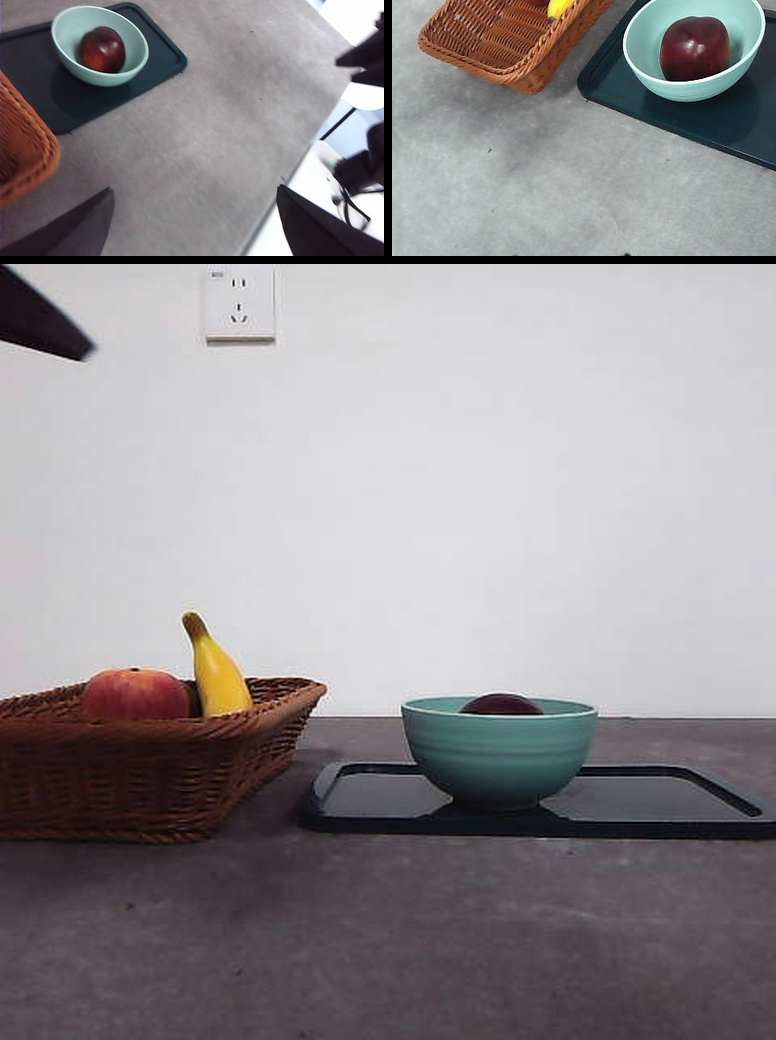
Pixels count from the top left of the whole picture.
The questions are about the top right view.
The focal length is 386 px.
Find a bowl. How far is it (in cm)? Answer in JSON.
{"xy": [649, 64], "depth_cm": 38.6}
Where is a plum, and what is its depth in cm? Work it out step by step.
Position in the image: (694, 47)
Edges: (660, 50), (728, 46)
Apparent size = √((728 - 660)² + (50 - 46)²) = 68 px
Real size ≈ 5.8 cm
Depth = focal length · real size / apparent size = 386 · 5.8 / 68 = 32.9 cm
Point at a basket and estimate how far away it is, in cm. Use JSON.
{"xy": [502, 39], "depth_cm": 50.8}
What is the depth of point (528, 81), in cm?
42.5
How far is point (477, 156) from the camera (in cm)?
43.5
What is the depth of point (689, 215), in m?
0.32
